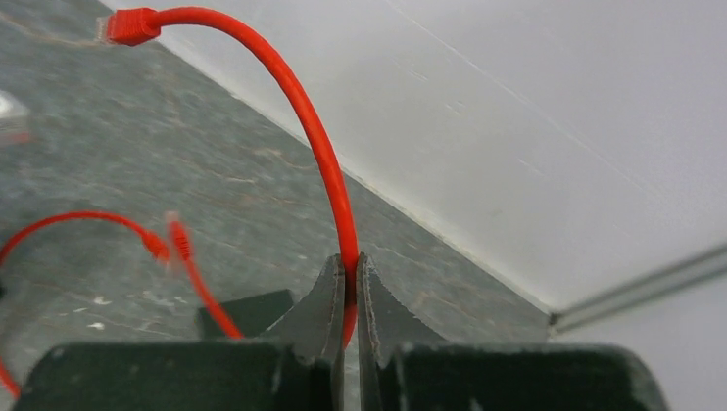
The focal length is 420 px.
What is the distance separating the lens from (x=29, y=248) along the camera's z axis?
1.322ft

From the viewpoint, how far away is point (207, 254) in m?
0.476

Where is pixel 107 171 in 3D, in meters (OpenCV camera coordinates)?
(-0.293, -0.039, 0.476)

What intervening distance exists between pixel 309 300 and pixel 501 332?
22.37 inches

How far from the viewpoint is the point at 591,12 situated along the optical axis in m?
0.406

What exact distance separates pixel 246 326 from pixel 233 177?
0.203 m

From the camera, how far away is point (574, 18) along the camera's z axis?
0.414m

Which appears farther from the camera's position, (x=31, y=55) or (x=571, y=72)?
(x=31, y=55)

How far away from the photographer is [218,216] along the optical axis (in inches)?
19.92

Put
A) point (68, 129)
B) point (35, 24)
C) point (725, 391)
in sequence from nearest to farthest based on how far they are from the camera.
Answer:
point (725, 391), point (68, 129), point (35, 24)

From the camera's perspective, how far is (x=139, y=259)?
441mm

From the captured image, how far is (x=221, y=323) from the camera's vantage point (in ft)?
1.391

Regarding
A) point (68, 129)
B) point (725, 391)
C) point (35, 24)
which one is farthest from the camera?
point (35, 24)

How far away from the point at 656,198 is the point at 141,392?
0.593m

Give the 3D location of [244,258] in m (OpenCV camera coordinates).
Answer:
(-0.140, 0.063, 0.493)

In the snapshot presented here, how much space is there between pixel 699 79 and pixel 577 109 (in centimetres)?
10.5

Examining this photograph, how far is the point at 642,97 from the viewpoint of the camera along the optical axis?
0.436m

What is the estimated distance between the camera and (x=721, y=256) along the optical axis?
0.500 metres

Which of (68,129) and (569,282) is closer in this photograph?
(68,129)

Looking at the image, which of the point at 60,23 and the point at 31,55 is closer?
the point at 31,55

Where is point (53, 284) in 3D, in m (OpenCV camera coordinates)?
(-0.298, 0.076, 0.396)

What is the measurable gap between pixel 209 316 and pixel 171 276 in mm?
62

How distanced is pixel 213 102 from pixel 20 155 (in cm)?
23.5
